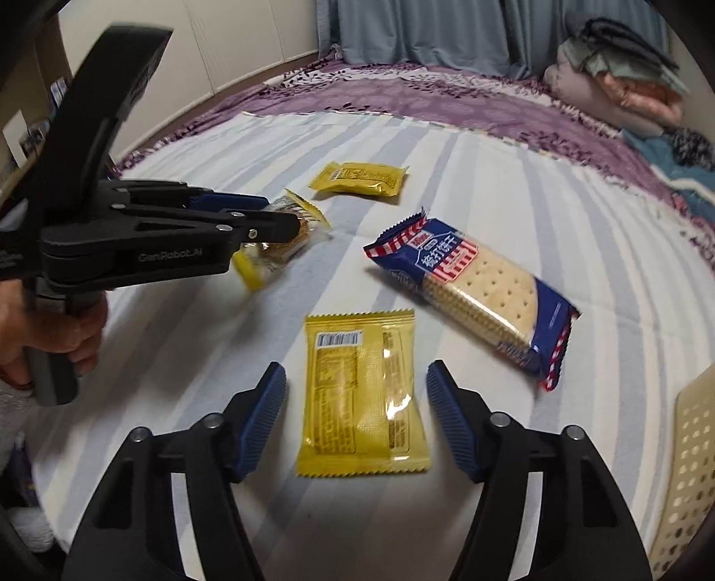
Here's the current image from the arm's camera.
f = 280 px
Relative to the camera, the yellow packet located at (362, 393) sits at a depth of 0.123 metres.
The distance from the camera to the spot at pixel (415, 313) comes out to 0.150 metres.
Measured point to point, the yellow packet located at (362, 393) and the spot at pixel (506, 198) are 0.207 metres apart.
The distance between the lens and the spot at pixel (407, 233) is 0.159 metres.
The depth of the spot at pixel (555, 281) is 0.151 metres.
